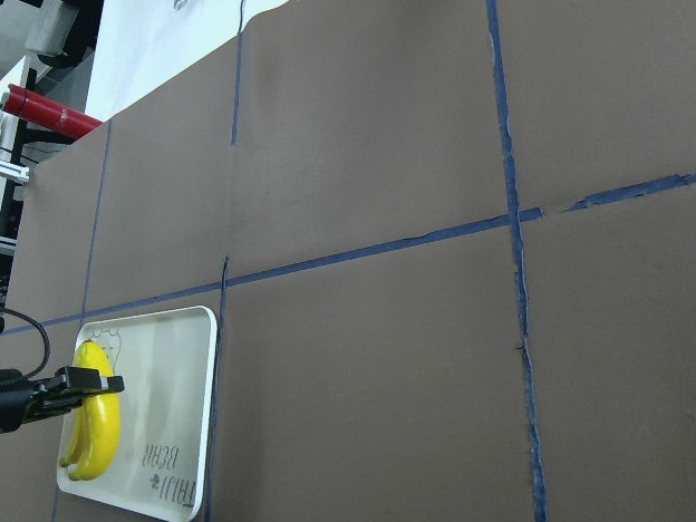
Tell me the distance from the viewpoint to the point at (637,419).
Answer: 35.9 cm
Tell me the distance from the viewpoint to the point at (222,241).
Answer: 71.4 cm
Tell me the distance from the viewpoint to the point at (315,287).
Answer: 58.4 cm
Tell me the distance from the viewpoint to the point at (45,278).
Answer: 108.3 cm
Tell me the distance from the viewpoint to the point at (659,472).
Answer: 34.4 cm
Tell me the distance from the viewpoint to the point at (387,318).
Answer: 51.1 cm
